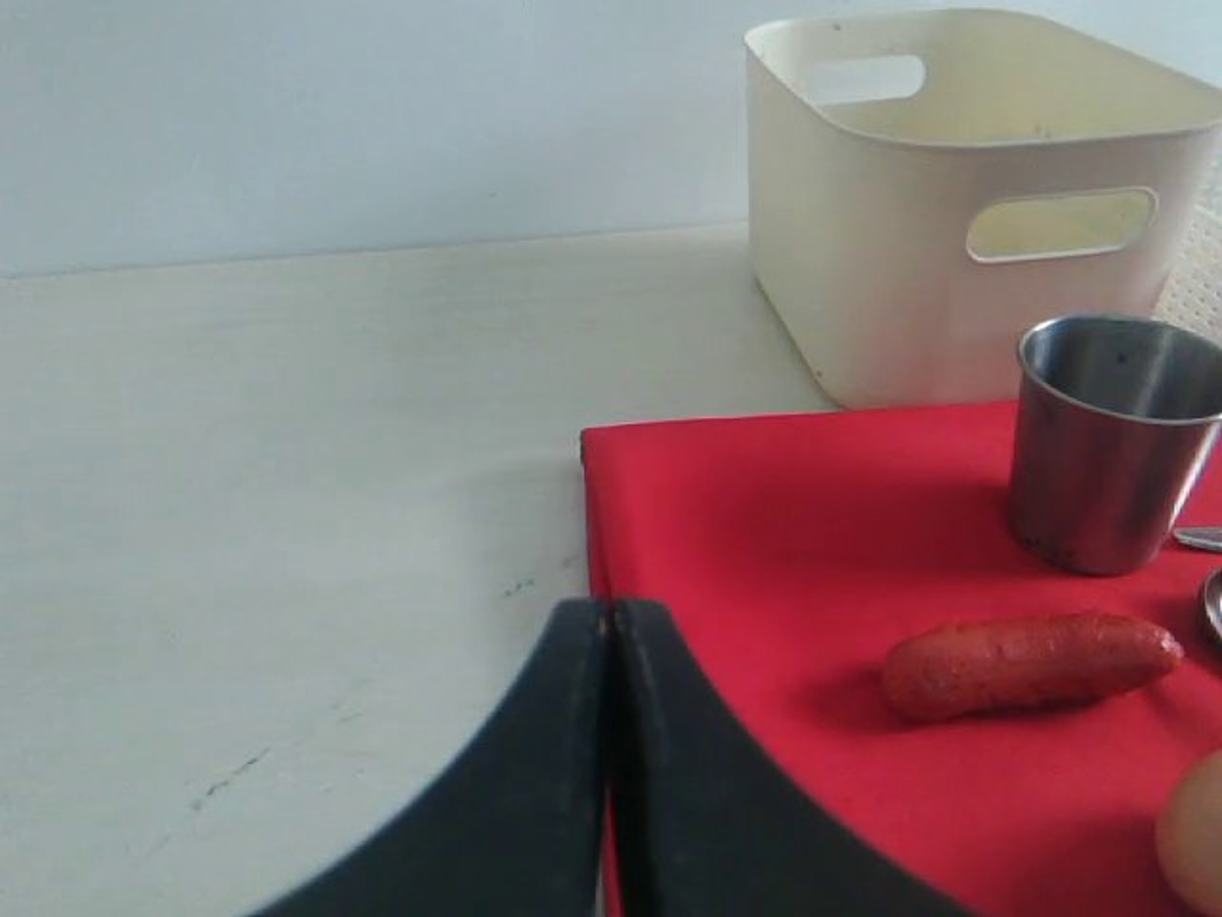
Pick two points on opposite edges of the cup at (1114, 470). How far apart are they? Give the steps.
True size ~ 10.3 cm
Opposite edges: (1108, 574), (1124, 317)
Size in the image = sqrt((1124 - 1108)**2 + (574 - 317)**2) = 257 px
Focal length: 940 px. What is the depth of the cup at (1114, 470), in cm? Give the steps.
Distance from the camera = focal length * true size / size in the image = 940 * 10.3 / 257 = 37.7 cm
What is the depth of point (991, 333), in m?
0.459
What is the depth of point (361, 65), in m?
0.614
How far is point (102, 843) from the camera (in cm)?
30.2
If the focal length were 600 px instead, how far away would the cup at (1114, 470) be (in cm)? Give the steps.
Distance from the camera = focal length * true size / size in the image = 600 * 10.3 / 257 = 24.0 cm
